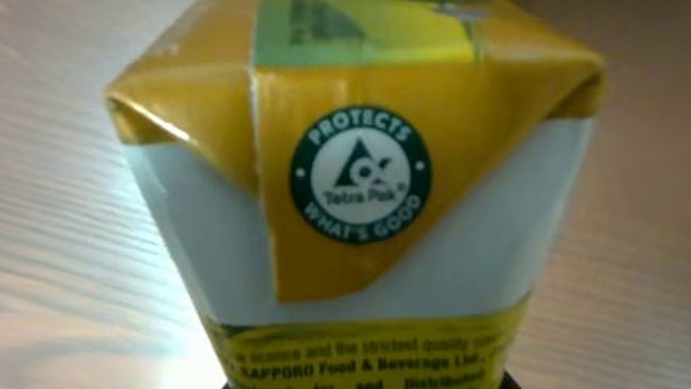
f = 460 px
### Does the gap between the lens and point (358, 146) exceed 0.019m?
yes

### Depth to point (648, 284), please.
Around 0.170m.

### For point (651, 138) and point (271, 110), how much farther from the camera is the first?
By about 0.097m.

